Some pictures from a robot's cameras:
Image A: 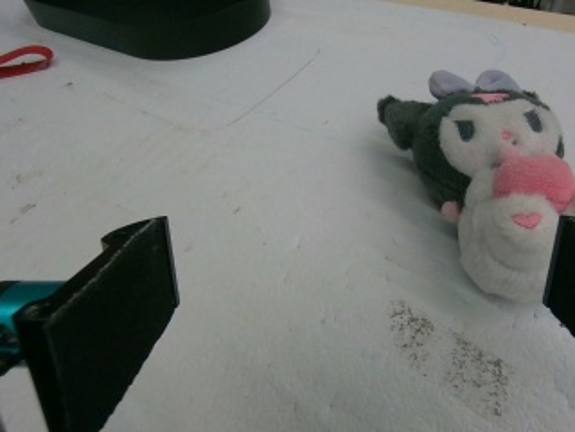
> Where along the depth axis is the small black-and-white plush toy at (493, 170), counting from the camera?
~145 mm
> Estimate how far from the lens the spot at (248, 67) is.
~316 mm
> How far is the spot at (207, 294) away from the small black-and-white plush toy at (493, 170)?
~133 mm
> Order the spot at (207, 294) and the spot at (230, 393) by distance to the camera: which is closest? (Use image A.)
the spot at (230, 393)
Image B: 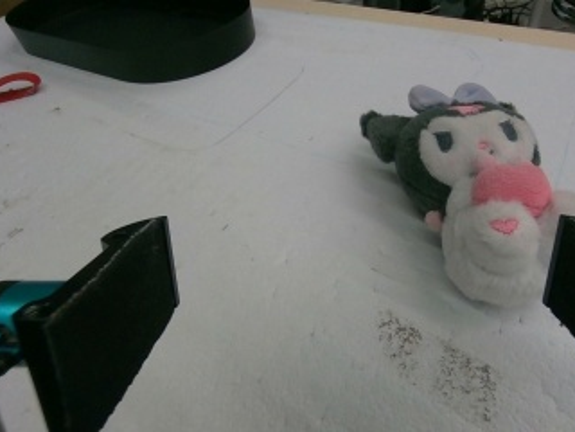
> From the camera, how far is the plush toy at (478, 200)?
~138 mm
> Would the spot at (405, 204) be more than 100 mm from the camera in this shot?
yes
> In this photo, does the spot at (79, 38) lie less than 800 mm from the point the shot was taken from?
yes
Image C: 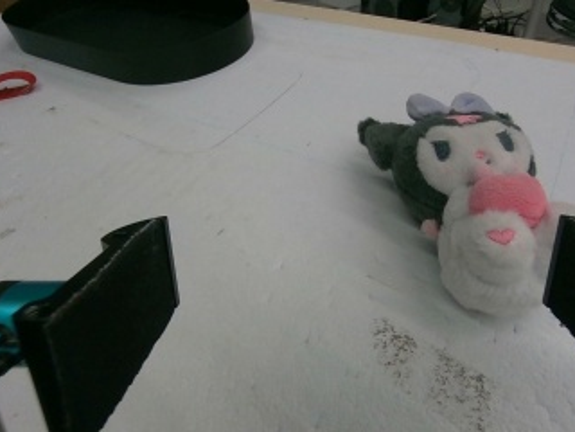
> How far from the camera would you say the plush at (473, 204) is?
~142 mm
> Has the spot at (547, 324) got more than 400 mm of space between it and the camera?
no
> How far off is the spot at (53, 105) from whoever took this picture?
~343 mm
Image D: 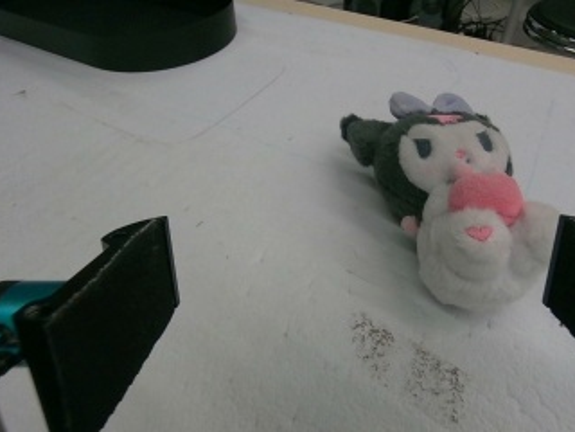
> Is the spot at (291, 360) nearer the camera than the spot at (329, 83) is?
yes
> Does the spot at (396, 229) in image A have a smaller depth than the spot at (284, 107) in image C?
yes
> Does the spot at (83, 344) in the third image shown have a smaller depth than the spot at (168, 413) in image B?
yes
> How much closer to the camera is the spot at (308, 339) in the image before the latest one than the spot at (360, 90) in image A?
107 mm
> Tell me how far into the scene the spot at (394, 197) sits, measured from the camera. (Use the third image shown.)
~217 mm
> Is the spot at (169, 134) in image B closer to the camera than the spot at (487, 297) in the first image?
no
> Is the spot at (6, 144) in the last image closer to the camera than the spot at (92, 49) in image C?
yes
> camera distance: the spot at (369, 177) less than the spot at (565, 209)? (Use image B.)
no
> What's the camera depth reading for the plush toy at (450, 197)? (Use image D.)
~148 mm
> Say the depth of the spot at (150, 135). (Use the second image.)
~291 mm
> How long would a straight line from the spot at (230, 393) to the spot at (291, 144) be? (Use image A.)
~147 mm
